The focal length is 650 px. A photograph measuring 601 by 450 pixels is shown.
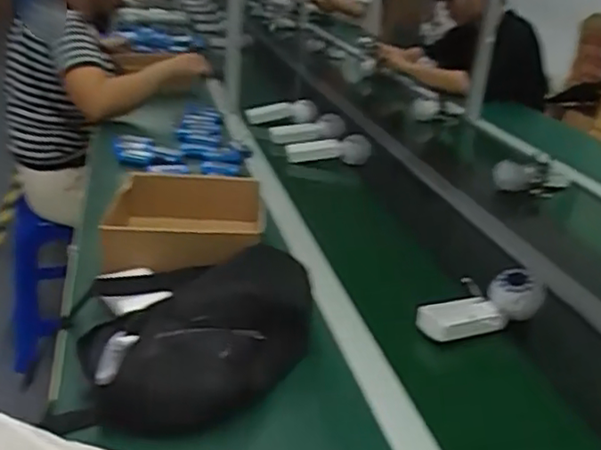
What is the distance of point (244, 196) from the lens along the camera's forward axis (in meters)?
1.03

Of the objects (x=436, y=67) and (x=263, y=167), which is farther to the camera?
(x=436, y=67)

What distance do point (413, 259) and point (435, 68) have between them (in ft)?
3.14

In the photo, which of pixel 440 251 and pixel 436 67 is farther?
pixel 436 67

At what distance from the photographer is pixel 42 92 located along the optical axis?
197.0cm

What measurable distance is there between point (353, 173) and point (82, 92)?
965mm

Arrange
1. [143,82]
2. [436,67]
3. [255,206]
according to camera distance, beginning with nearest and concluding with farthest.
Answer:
[255,206]
[143,82]
[436,67]

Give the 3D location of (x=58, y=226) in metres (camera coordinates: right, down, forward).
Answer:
(-0.706, 0.004, 1.911)

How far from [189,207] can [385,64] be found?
1425 mm

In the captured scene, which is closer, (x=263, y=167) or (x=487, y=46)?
(x=263, y=167)

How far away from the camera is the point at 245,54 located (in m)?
2.66

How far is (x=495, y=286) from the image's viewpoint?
31.44 inches

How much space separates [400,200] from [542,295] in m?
0.67

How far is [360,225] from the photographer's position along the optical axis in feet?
5.00

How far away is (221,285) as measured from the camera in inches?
29.65

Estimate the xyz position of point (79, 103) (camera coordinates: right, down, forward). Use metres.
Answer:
(-0.642, -0.354, 1.904)

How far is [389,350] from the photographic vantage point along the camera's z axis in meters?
0.83

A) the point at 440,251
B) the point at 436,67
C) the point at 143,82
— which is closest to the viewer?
the point at 440,251

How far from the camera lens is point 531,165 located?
49.11 inches

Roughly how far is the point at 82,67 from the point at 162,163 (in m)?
0.75

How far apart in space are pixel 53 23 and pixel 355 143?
3.485ft

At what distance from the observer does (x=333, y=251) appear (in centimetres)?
158.3

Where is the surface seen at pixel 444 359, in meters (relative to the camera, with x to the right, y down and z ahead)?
(0.177, 0.166, 0.789)
